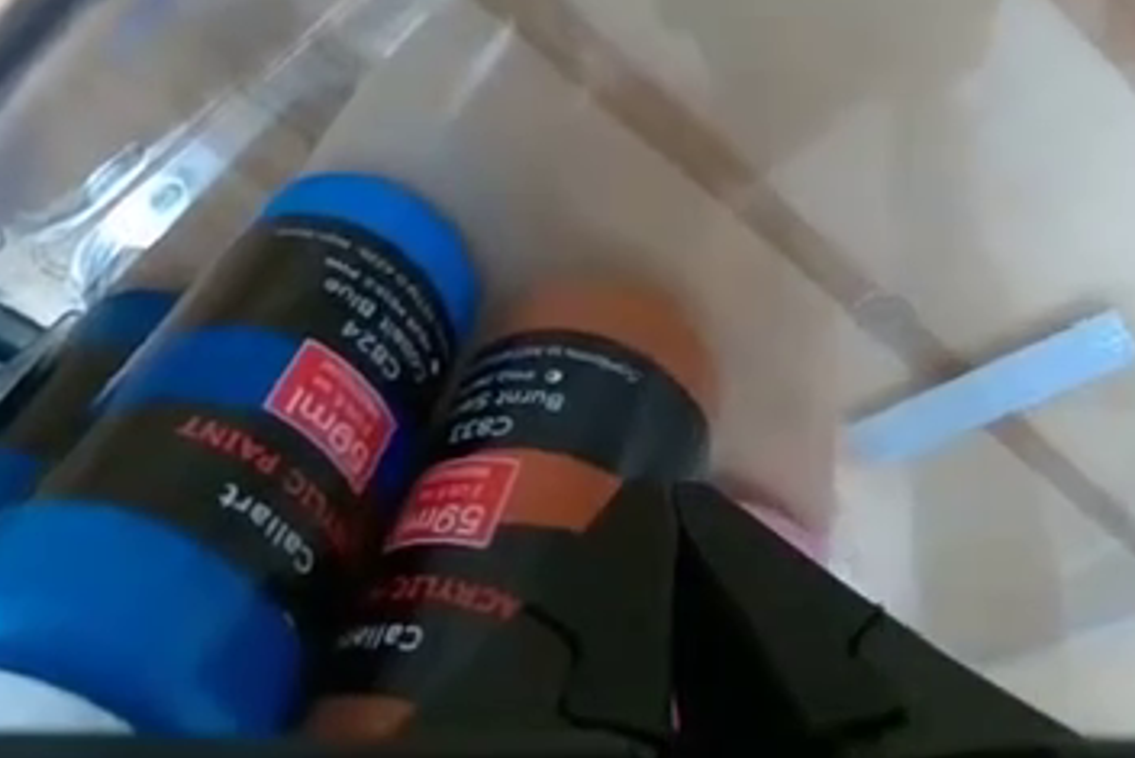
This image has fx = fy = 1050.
If a scanner read the photo column by column starting from the left, which would it reach first: the blue-labelled bottle located at <143, 591> or the brown paint bottle located at <582, 401>?
The blue-labelled bottle.

Would pushing the brown paint bottle located at <582, 401> to the right, as seen from the camera, move it toward the blue-labelled bottle located at <143, 591>?
No.

